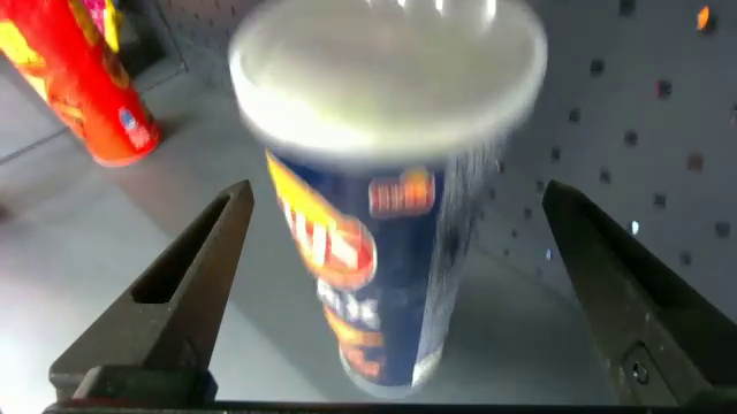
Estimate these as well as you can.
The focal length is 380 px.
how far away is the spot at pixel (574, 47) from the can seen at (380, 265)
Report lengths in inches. approx. 6 in
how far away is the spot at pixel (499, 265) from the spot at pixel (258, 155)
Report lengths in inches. approx. 9 in
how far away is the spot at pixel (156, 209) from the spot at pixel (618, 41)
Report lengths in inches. approx. 13 in
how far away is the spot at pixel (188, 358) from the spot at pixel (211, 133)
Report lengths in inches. approx. 14 in
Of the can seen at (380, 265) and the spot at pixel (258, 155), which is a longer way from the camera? the spot at pixel (258, 155)
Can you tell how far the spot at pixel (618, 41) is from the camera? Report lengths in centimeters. approx. 16 cm
